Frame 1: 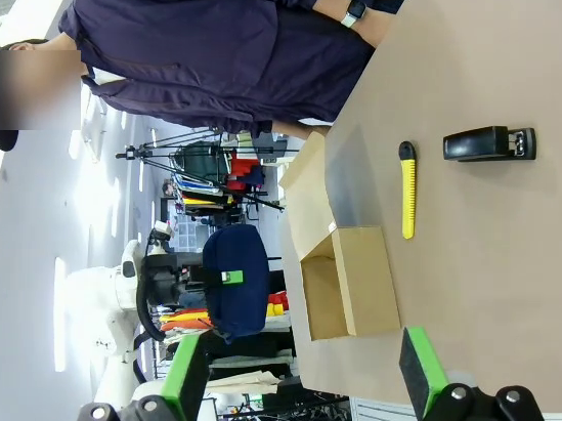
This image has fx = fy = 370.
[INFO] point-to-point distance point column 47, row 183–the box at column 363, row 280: 3.54 m
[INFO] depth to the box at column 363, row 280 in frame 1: 0.57 m
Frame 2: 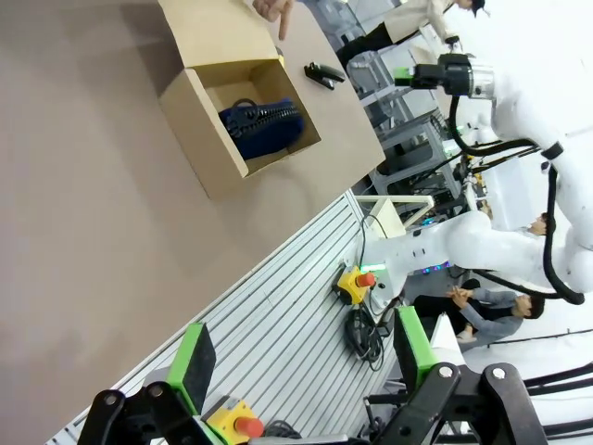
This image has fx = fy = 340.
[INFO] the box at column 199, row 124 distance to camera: 0.45 m
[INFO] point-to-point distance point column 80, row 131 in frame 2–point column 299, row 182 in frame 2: 0.43 m
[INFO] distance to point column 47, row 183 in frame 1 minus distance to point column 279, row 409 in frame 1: 0.59 m
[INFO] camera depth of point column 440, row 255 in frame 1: 0.47 m
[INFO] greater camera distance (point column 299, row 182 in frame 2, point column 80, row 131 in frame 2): Point column 299, row 182 in frame 2
